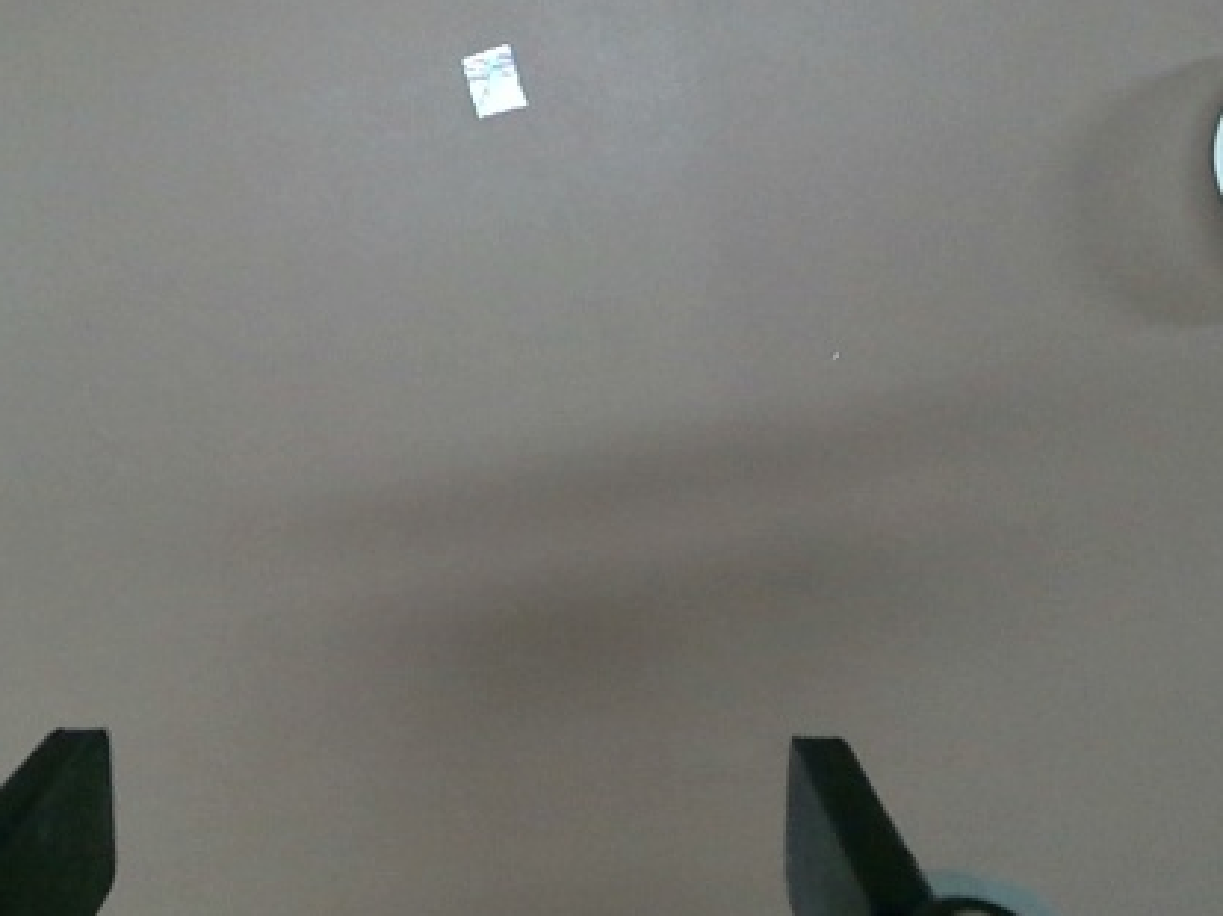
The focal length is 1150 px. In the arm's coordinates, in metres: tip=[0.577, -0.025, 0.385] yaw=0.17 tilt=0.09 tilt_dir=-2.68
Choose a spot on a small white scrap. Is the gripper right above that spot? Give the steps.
Small white scrap: pixel (494, 78)
Spot straight below the gripper: (575, 360)
Offset right in the picture ≈ -0.036 m
Offset up in the picture ≈ 0.136 m
Picture right, in the arm's axes = (cos(yaw), sin(yaw)) = (cos(0.17), sin(0.17)) = (0.986, 0.169)
Picture up, in the arm's axes = (-sin(yaw), cos(yaw)) = (-0.169, 0.986)
Move = offset right × picture right + offset up × picture up = -0.036 × (0.986, 0.169) + 0.136 × (-0.169, 0.986) = (-0.058, 0.128) m
Target = tip + move = (0.577, -0.025) + (-0.058, 0.128) = (0.519, 0.103) m
Distance to move = √((-0.058)² + 0.128²) = 0.141 m
Lined up (within 0.02 m)? 0.141 ≥ 0.02, so no
